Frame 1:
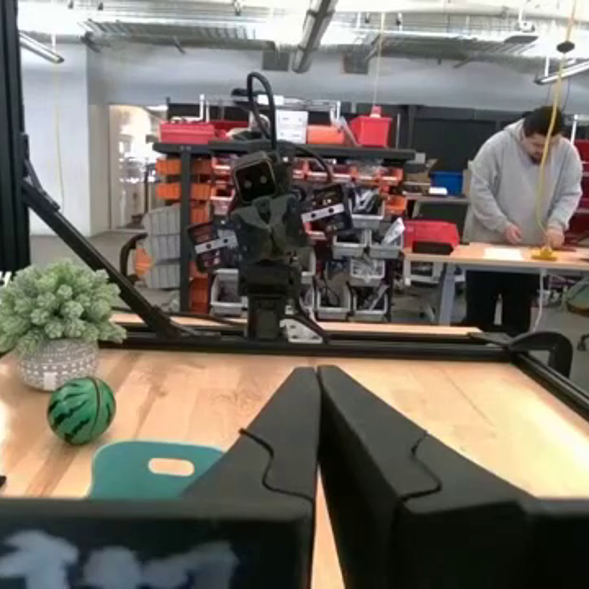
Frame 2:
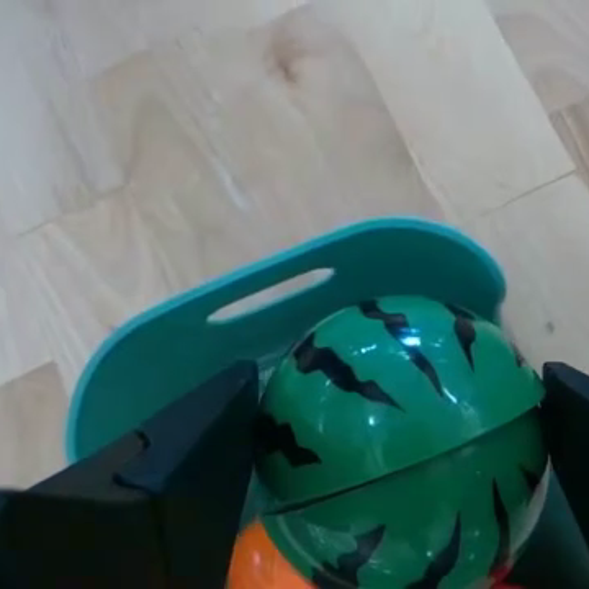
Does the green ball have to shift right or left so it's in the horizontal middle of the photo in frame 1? right
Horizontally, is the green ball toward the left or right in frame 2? right
